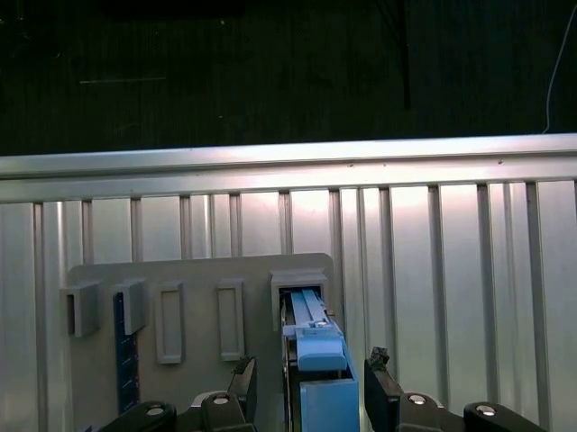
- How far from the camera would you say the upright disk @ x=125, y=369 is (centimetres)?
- 25.6 cm
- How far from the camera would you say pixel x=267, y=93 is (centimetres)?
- 106.9 cm
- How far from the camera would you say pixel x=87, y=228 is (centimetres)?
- 28.3 cm
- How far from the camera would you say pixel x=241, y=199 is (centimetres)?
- 28.3 cm
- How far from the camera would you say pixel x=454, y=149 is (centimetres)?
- 28.5 cm
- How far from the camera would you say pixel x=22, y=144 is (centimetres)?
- 107.0 cm
